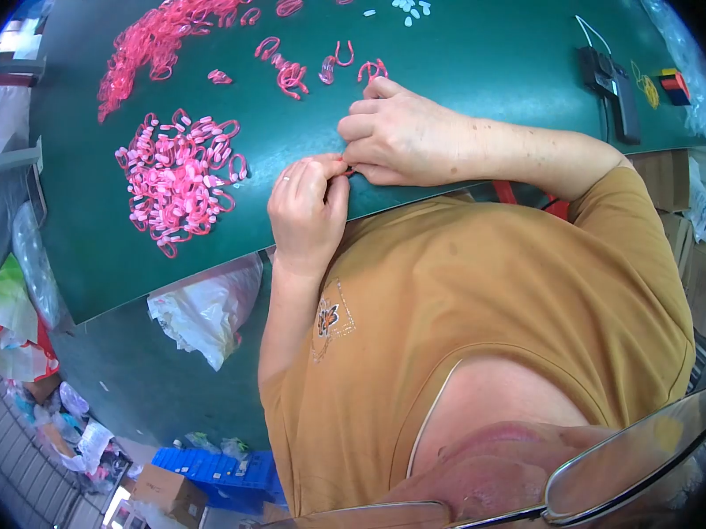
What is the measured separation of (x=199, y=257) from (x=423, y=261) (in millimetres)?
296

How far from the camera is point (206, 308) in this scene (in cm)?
75.0

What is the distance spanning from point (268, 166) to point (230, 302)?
0.644 meters

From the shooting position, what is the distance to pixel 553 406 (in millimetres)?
113

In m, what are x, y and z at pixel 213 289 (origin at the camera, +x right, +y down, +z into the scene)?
(-0.444, 0.080, 0.779)

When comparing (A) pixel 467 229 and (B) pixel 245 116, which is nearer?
(A) pixel 467 229

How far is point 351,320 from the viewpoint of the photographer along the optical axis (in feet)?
0.797

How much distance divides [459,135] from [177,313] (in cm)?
80.6

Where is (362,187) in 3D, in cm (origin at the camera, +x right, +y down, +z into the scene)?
(1.2, -9.1, 31.3)

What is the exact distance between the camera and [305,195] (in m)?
0.235

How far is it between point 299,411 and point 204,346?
0.611m

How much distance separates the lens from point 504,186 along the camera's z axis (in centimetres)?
85.6

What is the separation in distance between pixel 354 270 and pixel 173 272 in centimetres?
27.8

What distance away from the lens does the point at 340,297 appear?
266 millimetres

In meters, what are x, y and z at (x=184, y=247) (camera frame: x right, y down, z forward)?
(-0.239, -0.025, 0.332)

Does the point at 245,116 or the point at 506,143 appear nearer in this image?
the point at 506,143

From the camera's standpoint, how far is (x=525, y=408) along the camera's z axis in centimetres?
12.3

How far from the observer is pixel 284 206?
0.799 ft

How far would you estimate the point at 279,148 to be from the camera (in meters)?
0.295

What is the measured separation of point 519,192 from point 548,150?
0.760 m
